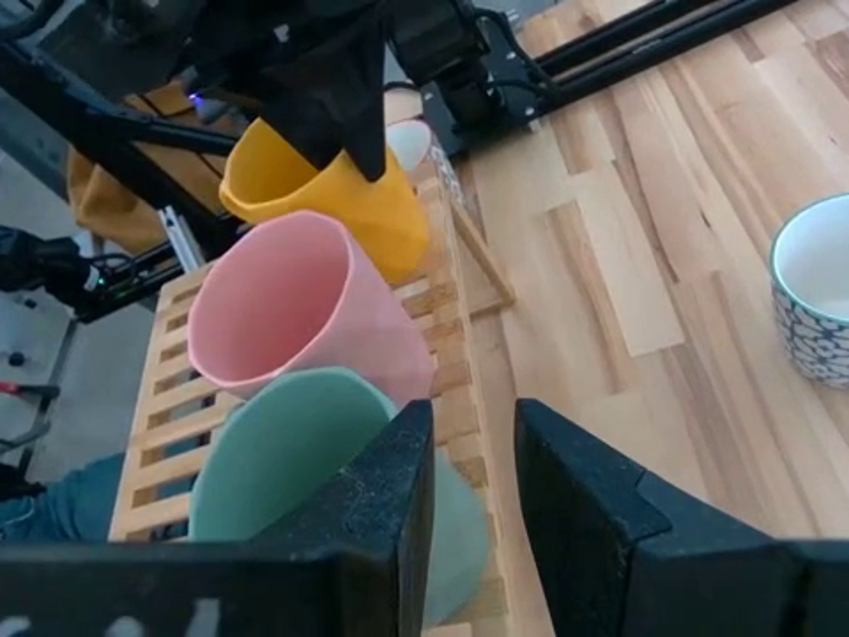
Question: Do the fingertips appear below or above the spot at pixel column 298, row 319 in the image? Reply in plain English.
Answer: The fingertips appear below the spot at pixel column 298, row 319 in the image.

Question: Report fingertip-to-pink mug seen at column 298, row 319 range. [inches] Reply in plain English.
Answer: From the end effector fingertips to the pink mug seen at column 298, row 319 it is 7.8 inches.

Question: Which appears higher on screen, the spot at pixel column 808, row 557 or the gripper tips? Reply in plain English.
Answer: In the photo, the gripper tips appear higher than the spot at pixel column 808, row 557.

